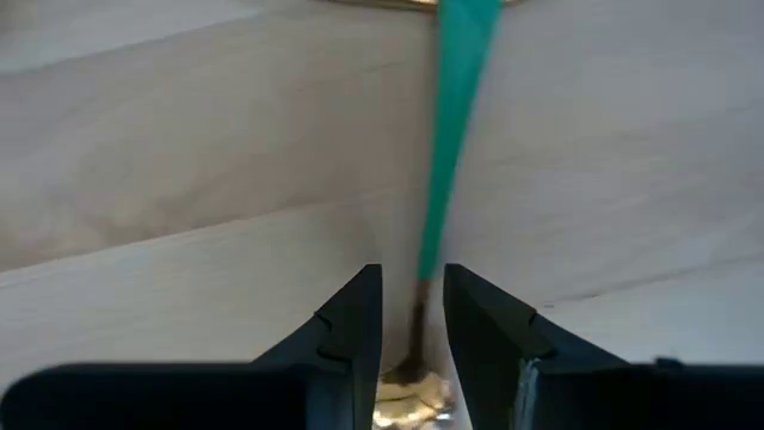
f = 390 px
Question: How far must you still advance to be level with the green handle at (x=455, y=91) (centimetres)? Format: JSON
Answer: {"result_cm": 1}

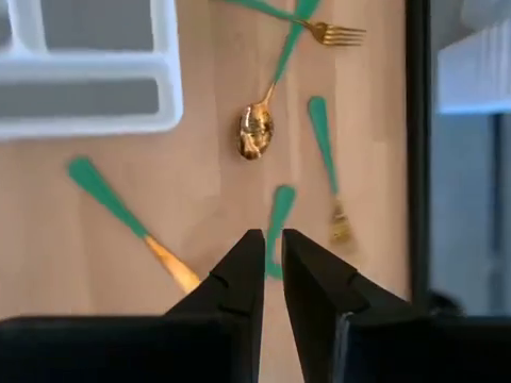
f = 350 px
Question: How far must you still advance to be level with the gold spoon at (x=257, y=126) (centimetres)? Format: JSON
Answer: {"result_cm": 27}

